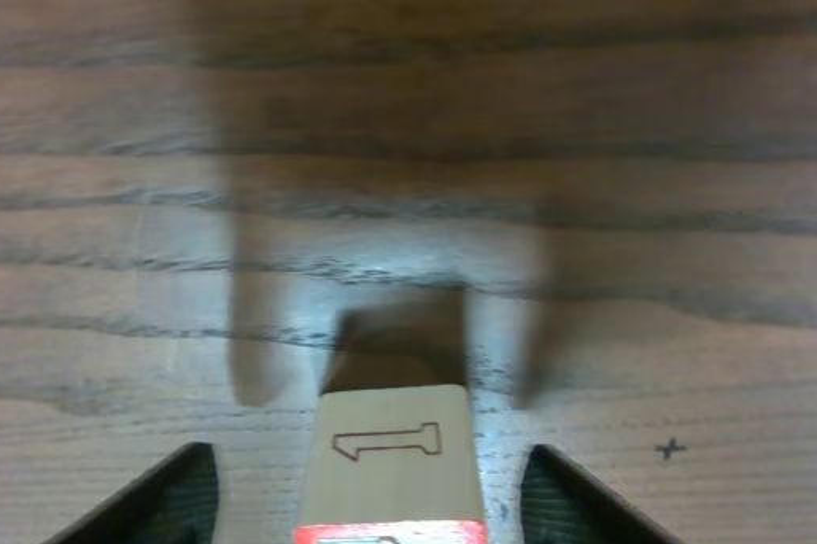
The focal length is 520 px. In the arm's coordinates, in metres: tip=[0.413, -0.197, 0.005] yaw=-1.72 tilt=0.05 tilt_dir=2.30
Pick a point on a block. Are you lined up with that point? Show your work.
Block: at (390, 517)
Spot straight below the gripper: (359, 469)
Gap right in the picture ≈ 0.006 m
Gap up in the picture ≈ 0.008 m (measured parallel to the ground, though from here the point appears below the landing spot)
Picture right, in the arm's axes = (cos(yaw), sin(yaw)) = (cos(-1.72), sin(-1.72)) = (-0.149, -0.989)
Picture up, in the arm's axes = (-sin(yaw), cos(yaw)) = (0.989, -0.149)
Move = gap right × picture right + gap up × picture up = 0.006 × (-0.149, -0.989) + 0.008 × (0.989, -0.149) = (0.007, -0.007) m
New position = tip + move = (0.413, -0.197) + (0.007, -0.007) = (0.420, -0.204) m
Distance to move = √(0.007² + (-0.007)²) = 0.010 m
Lined up (within 0.02 m)? 0.010 < 0.02, so yes
